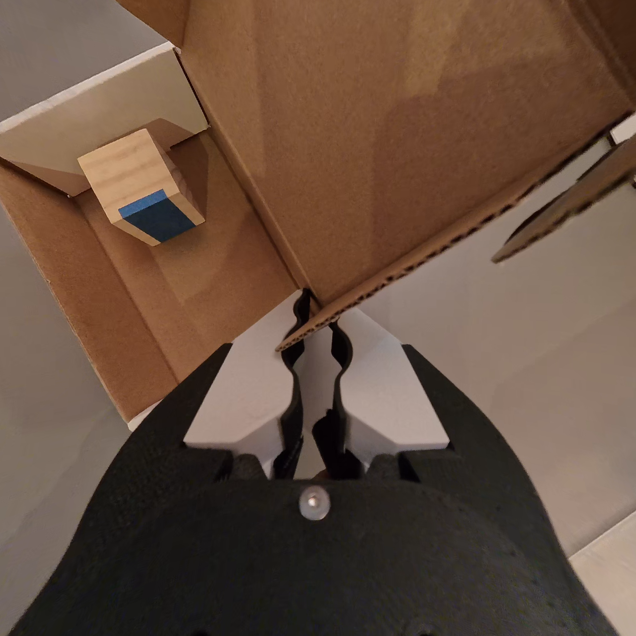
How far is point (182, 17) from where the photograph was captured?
0.391 ft

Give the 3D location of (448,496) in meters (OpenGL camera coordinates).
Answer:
(0.025, -0.034, -0.051)

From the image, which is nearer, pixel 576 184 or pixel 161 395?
pixel 576 184

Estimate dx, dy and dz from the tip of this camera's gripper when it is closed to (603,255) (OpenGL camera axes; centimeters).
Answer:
(20.7, 3.1, -4.2)

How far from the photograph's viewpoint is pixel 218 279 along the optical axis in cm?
17.8

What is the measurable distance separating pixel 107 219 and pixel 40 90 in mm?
105

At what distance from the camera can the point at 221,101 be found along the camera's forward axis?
0.416ft

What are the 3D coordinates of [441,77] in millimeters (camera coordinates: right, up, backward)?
(31, 61, -67)

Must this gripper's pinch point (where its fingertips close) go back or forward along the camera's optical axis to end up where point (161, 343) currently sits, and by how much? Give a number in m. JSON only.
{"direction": "forward", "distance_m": 0.021}

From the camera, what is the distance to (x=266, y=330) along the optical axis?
10.0 centimetres

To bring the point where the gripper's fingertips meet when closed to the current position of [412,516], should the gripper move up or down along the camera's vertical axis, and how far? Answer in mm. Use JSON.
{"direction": "down", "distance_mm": 50}

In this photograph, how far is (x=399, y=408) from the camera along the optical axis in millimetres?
72

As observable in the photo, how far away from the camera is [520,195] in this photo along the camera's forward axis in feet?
0.186

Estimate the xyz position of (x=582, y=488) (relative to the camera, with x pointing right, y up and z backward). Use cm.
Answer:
(18.0, -11.5, -18.1)

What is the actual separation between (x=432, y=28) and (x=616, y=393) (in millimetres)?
251

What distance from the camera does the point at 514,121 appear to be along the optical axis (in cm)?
6.1

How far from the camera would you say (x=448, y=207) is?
76 millimetres

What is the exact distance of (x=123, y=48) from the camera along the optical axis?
7.41 inches

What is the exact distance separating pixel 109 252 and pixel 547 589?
0.235 m

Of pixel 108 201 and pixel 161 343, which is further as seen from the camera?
pixel 161 343

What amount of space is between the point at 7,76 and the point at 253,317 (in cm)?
23.7

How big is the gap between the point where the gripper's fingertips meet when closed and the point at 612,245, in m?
0.222

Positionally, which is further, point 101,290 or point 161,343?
point 161,343

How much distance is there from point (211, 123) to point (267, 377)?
6.56 inches

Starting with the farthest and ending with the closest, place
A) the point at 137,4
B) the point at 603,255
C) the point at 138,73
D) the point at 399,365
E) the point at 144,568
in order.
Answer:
the point at 603,255
the point at 138,73
the point at 137,4
the point at 399,365
the point at 144,568

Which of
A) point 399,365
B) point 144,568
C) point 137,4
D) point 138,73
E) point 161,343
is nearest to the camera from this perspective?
point 144,568
